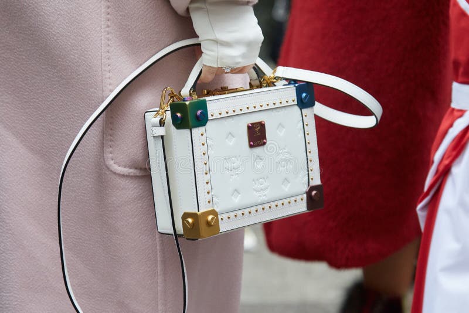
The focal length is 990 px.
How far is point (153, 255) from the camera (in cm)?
127.0
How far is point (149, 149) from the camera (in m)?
1.216
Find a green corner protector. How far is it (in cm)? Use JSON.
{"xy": [189, 114], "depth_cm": 116.4}
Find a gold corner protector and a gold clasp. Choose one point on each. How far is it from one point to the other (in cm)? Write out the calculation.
Gold corner protector: pixel (200, 224), depth: about 117.5 cm
Gold clasp: pixel (166, 104), depth: about 121.4 cm
Offset in the image plane: about 15.1 cm
Depth offset = 121.4 - 117.5 = 3.9 cm
Total distance = sqrt(offset in the image plane^2 + depth offset^2) = sqrt(15.1^2 + 3.9^2) = 15.6 cm
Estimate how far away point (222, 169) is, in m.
1.203
